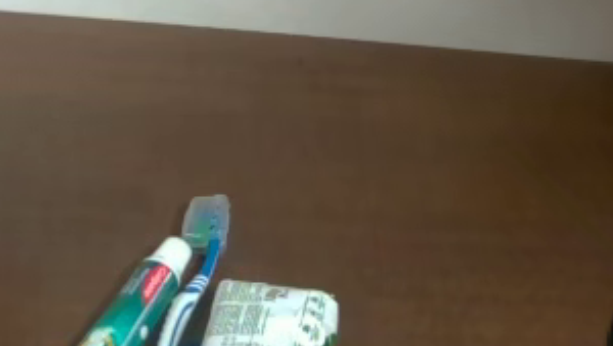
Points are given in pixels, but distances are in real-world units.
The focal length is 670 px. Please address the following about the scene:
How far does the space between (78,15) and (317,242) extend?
347 millimetres

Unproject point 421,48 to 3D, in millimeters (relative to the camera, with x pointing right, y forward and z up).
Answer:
(110, 652, 122)

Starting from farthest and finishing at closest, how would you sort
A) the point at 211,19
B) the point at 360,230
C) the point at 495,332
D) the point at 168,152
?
the point at 211,19, the point at 168,152, the point at 360,230, the point at 495,332

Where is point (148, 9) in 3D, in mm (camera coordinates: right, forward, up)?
(-147, 592, 151)

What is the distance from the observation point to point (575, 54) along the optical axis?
2.254ft

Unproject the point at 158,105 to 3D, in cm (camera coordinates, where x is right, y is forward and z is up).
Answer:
(-11.1, 48.3, 5.0)

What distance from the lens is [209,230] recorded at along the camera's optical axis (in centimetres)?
35.5

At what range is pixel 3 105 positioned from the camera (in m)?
0.448

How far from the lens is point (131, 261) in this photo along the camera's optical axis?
34.8cm

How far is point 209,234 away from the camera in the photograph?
352 millimetres

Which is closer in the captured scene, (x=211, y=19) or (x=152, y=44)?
(x=152, y=44)

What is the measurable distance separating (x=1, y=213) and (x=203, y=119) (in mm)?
164

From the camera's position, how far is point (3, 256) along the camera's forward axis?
333 mm

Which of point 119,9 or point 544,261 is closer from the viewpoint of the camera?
point 544,261

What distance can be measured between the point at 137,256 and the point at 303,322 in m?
0.110

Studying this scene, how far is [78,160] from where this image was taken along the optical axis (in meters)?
0.410

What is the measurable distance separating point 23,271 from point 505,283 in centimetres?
26.0

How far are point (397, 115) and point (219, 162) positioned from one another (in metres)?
0.163

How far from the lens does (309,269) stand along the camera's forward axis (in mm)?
369

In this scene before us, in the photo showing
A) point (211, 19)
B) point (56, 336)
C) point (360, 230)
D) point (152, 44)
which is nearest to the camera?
point (56, 336)

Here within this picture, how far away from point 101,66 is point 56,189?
0.165m

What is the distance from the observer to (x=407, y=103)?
21.58 inches

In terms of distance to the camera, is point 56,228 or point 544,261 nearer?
point 56,228
